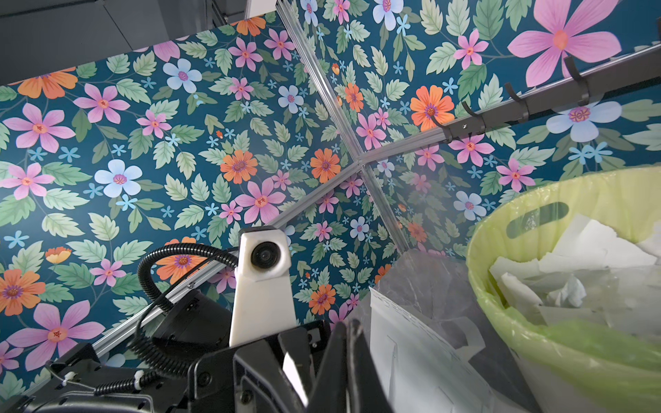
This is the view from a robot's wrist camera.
Q: From the camera's point of view, which is nearer: the spot at column 564, row 353 or the spot at column 402, row 245?
a) the spot at column 564, row 353
b) the spot at column 402, row 245
A: a)
Q: How much greater is the camera distance to the spot at column 243, row 84 than to the spot at column 92, row 233?
a) 6.7 inches
b) 12.0 inches
c) 21.5 inches
A: a)
Q: distance from the spot at column 197, row 114 to the spot at column 243, row 84?
a) 12.3 inches
b) 6.3 inches
A: b)
Q: which of the spot at column 405, row 22 and the spot at column 197, row 114 does the camera see from farther away
a) the spot at column 405, row 22
b) the spot at column 197, row 114
A: b)
Q: What depth does the camera see the spot at column 492, row 309 at?
a) 14.3 inches
b) 9.0 inches
c) 5.6 inches
d) 22.7 inches
A: b)
Q: From the spot at column 405, row 22, how far is the spot at column 564, row 353?
a) 85.9 inches
b) 11.6 inches
c) 22.6 inches
d) 44.1 inches
A: c)
Q: Distance between the spot at column 402, row 245 and the spot at column 92, row 233 please
a) 38.0 inches
b) 5.5 inches
c) 10.5 inches
d) 19.9 inches
A: a)
